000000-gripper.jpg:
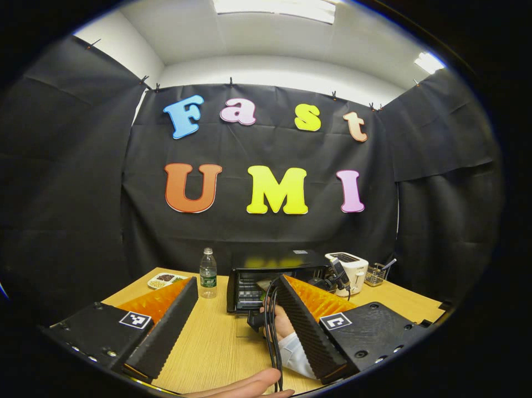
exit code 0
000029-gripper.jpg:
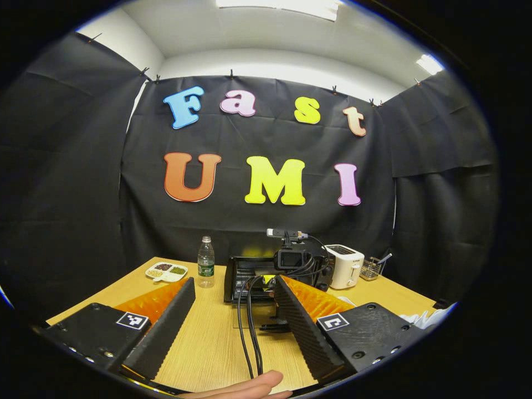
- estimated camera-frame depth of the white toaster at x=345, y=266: 0.538 m.
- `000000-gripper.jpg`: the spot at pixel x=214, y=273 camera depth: 0.530 m.
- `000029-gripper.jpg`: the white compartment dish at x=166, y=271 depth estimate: 0.546 m.
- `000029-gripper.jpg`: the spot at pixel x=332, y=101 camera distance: 1.025 m.
